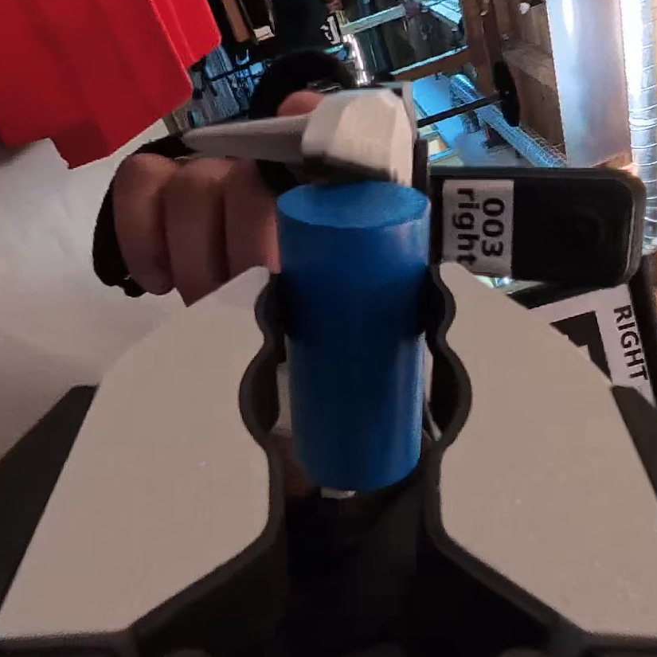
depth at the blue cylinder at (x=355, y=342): 0.12 m
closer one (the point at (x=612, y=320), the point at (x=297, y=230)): the point at (x=297, y=230)
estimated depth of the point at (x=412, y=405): 0.13 m
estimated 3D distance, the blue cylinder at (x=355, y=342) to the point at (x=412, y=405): 0.02 m
